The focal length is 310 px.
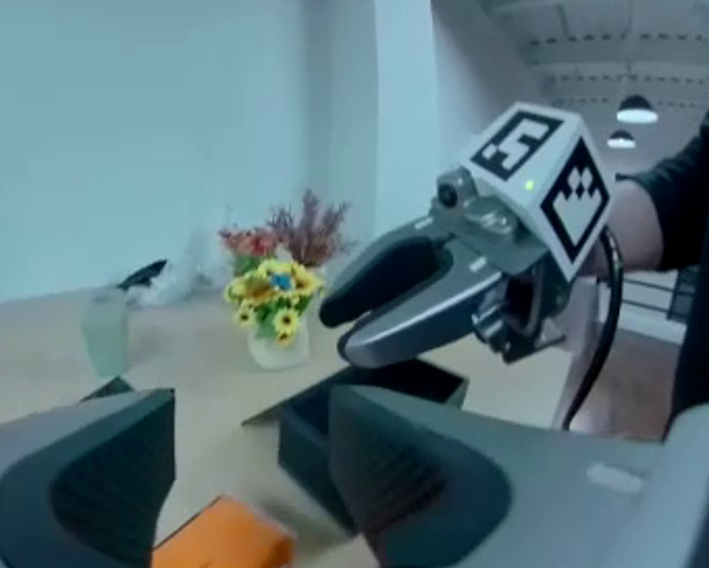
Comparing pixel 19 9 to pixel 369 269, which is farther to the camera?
pixel 19 9

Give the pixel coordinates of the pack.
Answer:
(221, 562)

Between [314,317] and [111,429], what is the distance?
69.7 cm

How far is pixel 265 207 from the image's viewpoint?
112.6cm

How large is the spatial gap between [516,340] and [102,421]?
0.747 feet

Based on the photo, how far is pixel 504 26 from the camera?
300.0 centimetres

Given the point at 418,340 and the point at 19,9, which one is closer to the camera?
the point at 418,340

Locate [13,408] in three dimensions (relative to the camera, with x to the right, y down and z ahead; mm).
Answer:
(-467, 209, 270)

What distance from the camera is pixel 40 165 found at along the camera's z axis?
0.504m

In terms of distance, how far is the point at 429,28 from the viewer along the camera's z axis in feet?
4.415

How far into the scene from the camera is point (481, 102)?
2668 mm

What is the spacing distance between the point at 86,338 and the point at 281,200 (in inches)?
36.50

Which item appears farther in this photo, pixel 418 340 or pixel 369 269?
pixel 369 269

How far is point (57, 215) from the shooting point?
0.576 meters

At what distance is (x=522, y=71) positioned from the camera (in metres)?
3.683

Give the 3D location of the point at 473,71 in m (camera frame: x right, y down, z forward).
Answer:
(1.143, -1.777, 2.456)

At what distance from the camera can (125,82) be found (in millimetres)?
612

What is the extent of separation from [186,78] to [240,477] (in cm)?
104.3
